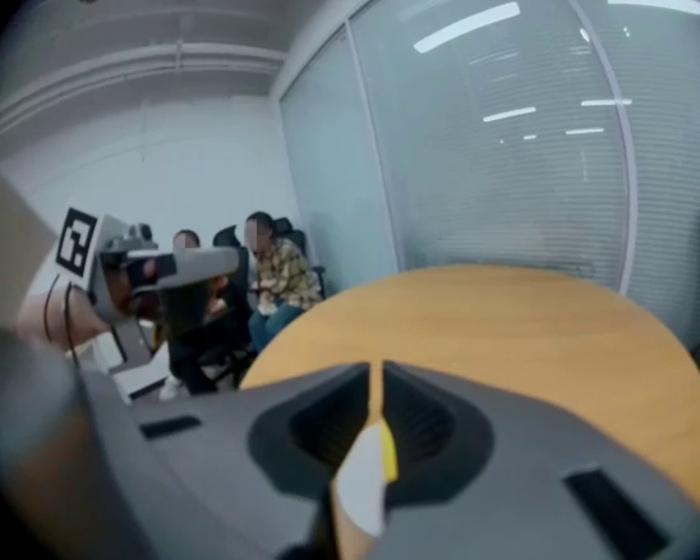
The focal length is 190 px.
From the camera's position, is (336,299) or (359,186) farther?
(359,186)

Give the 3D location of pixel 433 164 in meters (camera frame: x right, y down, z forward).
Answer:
(0.373, -0.527, 0.735)

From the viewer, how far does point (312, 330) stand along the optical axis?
54.2 centimetres

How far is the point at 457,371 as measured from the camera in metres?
0.289

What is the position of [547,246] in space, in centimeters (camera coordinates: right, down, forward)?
(73.1, -11.7, 49.7)

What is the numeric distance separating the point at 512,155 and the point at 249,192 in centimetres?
206.3

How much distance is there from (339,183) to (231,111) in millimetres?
1569

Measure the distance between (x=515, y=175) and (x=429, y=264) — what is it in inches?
22.72

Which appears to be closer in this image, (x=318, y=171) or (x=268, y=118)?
(x=318, y=171)

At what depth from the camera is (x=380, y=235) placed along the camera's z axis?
1182mm

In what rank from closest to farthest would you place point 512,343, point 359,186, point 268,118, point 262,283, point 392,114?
point 512,343 → point 392,114 → point 359,186 → point 262,283 → point 268,118

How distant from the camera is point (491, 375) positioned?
0.255 metres

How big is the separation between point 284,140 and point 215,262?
84.47 inches

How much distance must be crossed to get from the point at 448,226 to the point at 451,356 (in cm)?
67.0

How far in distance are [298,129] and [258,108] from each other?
2.542 feet

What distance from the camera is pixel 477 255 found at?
740 mm

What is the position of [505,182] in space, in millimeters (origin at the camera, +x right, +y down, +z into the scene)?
(585, -370, 540)

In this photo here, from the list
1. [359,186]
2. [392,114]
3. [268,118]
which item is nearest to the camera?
[392,114]

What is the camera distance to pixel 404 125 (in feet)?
2.471

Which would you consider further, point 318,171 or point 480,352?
point 318,171

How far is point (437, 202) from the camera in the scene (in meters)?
0.800

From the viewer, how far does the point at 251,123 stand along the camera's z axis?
1.568 metres

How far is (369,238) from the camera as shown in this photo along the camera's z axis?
4.133ft
